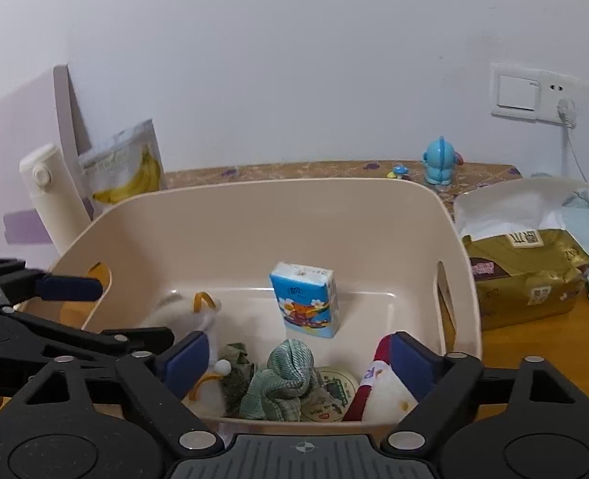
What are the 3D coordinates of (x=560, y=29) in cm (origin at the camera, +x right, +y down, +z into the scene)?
(42.0, -34.6, 37.0)

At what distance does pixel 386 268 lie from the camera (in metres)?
0.313

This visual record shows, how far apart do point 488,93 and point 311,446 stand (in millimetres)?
589

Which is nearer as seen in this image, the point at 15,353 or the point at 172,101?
the point at 15,353

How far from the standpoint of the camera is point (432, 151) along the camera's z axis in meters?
0.471

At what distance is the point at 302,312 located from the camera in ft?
0.938

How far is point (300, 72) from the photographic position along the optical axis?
0.524 m

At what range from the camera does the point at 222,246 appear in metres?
0.339

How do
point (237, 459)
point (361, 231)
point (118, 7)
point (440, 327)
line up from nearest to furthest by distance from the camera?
point (237, 459) → point (440, 327) → point (361, 231) → point (118, 7)

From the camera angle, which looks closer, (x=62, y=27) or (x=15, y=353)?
(x=15, y=353)

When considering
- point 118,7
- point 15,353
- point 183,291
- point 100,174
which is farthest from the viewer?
point 118,7

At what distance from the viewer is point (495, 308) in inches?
9.96

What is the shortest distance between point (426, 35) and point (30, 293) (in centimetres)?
57.3

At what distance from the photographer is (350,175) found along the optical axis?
0.551 meters

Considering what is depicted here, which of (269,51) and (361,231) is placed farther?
(269,51)

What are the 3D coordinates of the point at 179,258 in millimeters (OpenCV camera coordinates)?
(-120, 19, 356)

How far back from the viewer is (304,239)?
0.319m

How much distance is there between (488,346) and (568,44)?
51.2 cm

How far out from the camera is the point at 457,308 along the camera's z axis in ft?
0.603

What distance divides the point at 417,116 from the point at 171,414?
0.567 meters

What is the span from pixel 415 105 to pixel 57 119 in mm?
673

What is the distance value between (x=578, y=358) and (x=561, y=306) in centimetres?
5.4

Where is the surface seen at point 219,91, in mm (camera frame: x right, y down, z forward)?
(-130, -256, 564)
